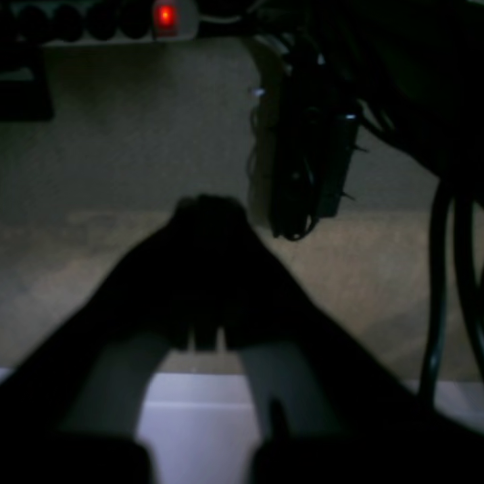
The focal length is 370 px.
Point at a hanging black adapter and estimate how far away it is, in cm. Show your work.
Location: (311, 153)
Opposite edges: (275, 139), (356, 148)
Span in pixels = √((356 − 275)² + (148 − 139)²) = 81 px
Physical span ≈ 12.0 cm
Depth = focal length × physical span ÷ span in pixels = 370 × 12.0 ÷ 81 = 54.8 cm
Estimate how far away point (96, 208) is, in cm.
74.9
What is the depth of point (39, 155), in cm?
67.7
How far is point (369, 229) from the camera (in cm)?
73.4
